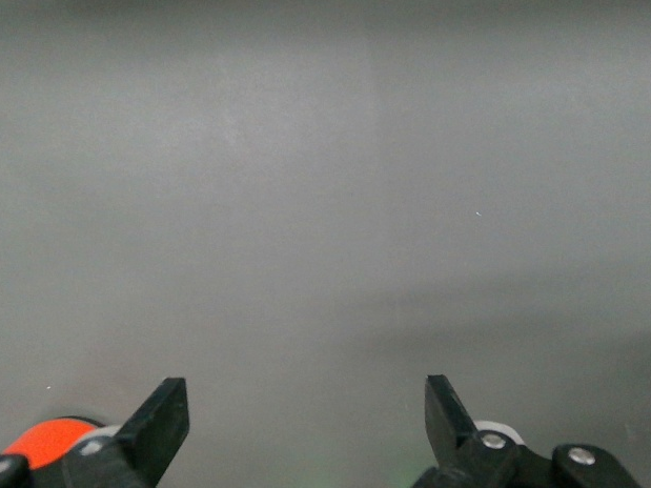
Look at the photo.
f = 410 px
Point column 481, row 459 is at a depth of 0.098 meters.
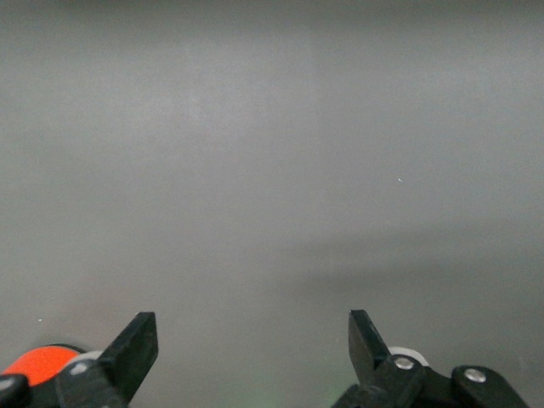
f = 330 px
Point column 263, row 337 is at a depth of 0.633 meters.
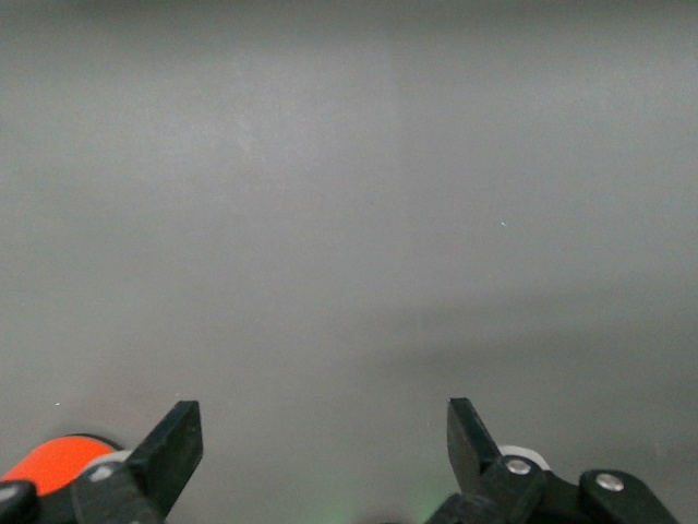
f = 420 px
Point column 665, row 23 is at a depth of 0.566 meters.
